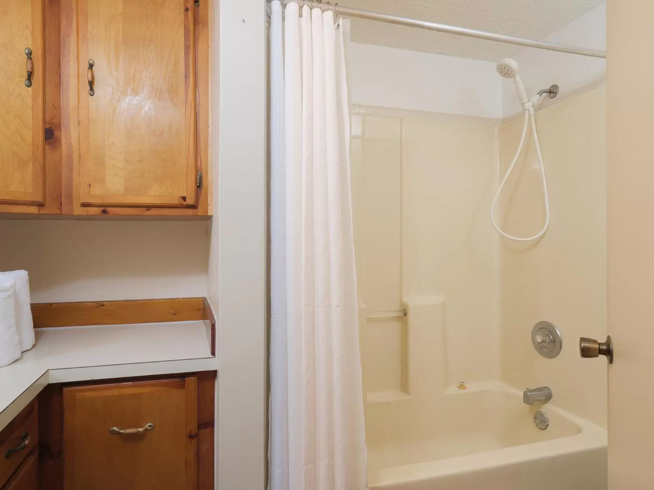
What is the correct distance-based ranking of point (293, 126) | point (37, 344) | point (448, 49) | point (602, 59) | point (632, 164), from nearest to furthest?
point (632, 164) < point (293, 126) < point (37, 344) < point (602, 59) < point (448, 49)

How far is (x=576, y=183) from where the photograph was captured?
1693 mm

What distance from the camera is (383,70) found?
6.59 feet

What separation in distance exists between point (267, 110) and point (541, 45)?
1151mm

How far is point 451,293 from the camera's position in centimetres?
209

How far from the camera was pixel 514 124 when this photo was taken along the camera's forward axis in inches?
81.2

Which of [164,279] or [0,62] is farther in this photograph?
[164,279]

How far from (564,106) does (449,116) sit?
0.55m

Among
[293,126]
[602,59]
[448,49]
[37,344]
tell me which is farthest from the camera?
[448,49]

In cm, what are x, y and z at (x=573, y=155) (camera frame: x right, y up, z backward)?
(110, 40, -171)

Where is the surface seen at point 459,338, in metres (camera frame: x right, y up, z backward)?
(0.73, -0.52, -2.10)

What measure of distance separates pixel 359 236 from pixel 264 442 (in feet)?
3.56

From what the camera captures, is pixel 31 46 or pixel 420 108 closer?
pixel 31 46

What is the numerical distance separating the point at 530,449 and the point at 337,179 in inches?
45.5

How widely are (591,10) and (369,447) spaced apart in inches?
88.8

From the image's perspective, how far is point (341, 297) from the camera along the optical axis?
112 cm

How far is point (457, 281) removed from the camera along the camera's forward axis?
211 cm

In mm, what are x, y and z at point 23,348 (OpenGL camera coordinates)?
(-962, -328, -1211)

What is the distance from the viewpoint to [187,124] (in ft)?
4.36

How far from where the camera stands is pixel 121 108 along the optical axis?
1282 millimetres

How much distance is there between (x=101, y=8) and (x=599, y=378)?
2.33 metres

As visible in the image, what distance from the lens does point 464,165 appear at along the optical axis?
2.11 metres

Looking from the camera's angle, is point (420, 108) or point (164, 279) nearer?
point (164, 279)
